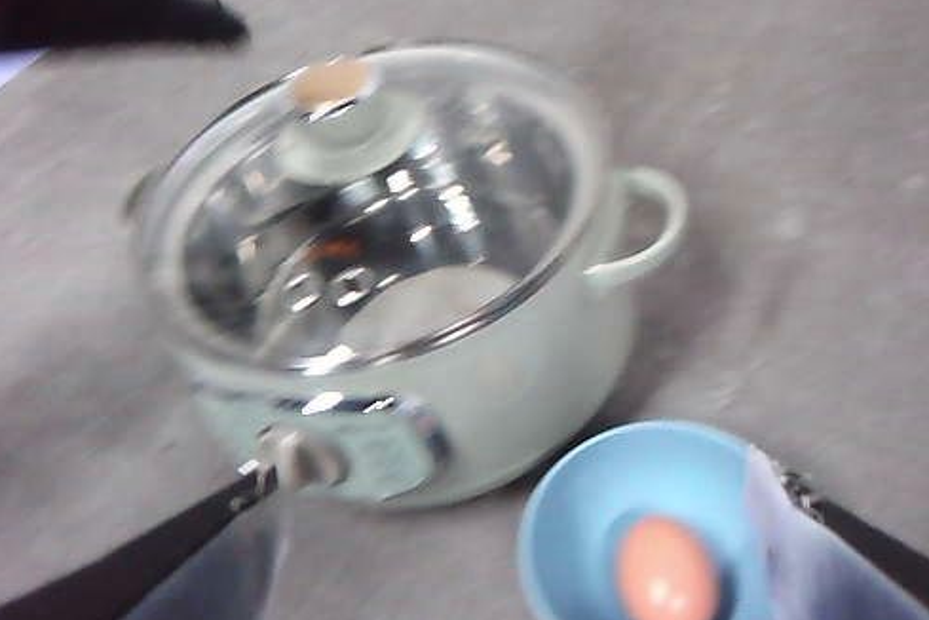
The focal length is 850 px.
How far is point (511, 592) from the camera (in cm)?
41.6
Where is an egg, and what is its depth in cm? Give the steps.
Position in the image: (669, 575)
Opposite edges: (616, 581), (719, 581)
Apparent size = 719 - 616 = 103 px
True size ~ 4.5 cm
Depth = focal length * true size / apparent size = 850 * 4.5 / 103 = 37.1 cm
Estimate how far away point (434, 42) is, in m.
0.475
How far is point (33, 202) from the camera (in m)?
0.698
